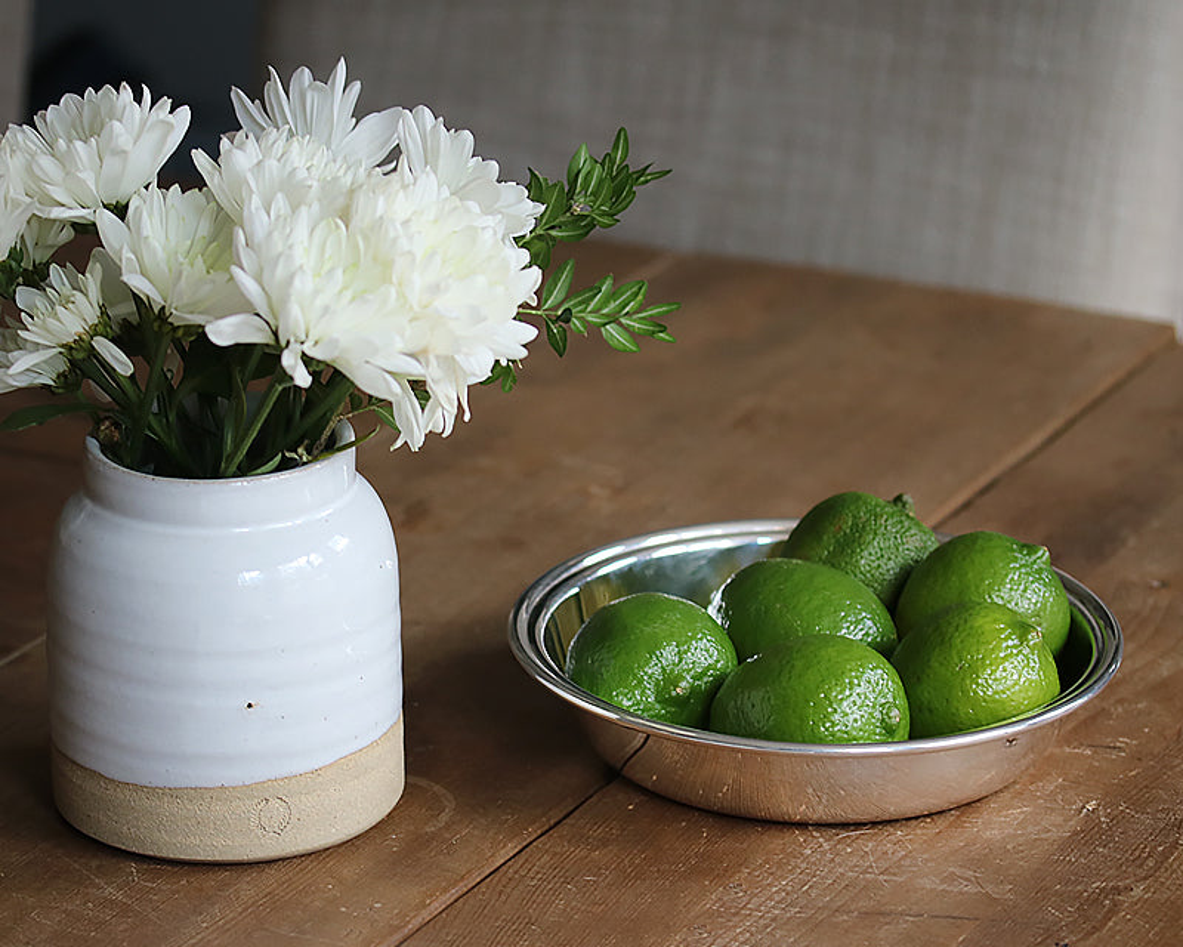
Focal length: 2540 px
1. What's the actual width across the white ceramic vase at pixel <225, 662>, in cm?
I'd estimate 12.1cm.
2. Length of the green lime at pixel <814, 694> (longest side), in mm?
62mm.
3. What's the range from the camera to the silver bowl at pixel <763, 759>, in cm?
82.6cm.
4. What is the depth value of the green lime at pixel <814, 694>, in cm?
82.8cm or so.
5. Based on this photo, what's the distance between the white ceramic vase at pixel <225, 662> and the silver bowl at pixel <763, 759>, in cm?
It comes to 17.7cm.
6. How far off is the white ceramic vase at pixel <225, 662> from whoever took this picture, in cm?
It's about 80.2cm away.
